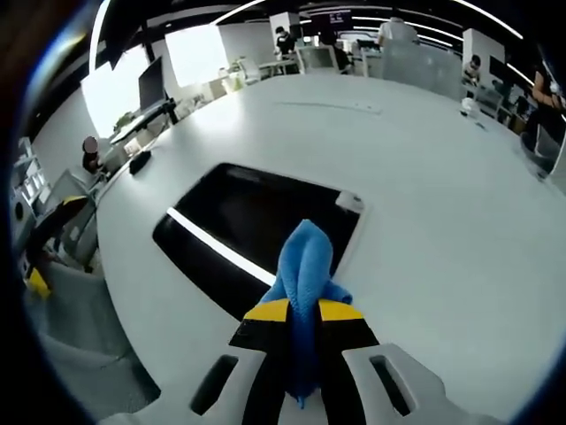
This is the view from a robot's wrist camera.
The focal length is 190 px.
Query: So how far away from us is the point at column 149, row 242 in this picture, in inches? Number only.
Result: 7.7
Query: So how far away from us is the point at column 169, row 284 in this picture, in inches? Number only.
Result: 6.0
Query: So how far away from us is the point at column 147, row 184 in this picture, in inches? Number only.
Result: 11.7
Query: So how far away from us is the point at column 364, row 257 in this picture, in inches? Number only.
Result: 5.9
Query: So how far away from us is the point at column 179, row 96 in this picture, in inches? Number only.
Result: 127.8
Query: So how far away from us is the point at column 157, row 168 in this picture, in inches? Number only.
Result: 13.1
